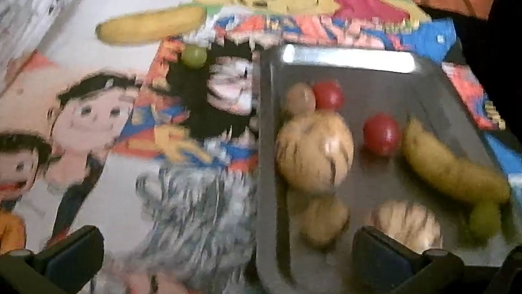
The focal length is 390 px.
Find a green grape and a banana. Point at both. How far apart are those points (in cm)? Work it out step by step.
Green grape: at (193, 55), depth ≈ 39.1 cm
Banana: at (140, 27), depth ≈ 42.5 cm
Difference in the image plane ≈ 7.6 cm
Depth difference = 42.5 - 39.1 = 3.4 cm
Distance = √(difference in the image plane² + depth difference²) = √(7.6² + 3.4²) = 8.3 cm
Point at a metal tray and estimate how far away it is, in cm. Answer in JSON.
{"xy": [313, 282], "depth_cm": 21.1}
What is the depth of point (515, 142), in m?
0.315
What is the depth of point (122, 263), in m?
0.207
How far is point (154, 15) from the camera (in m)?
0.432
